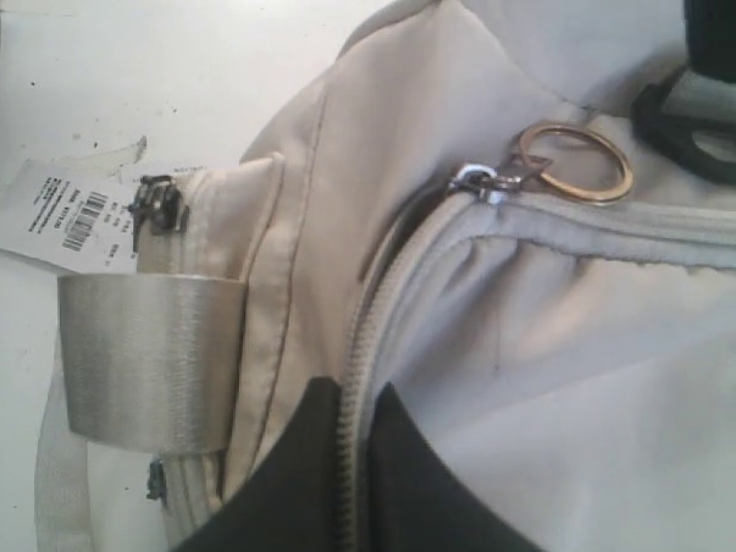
Input: Which lateral direction should the end effector move to line up with the barcode label seen at (78, 235)?
Output: Left
Input: Is the gripper located left or right of the paper label seen at (61, 216) in the camera view?
Output: Right
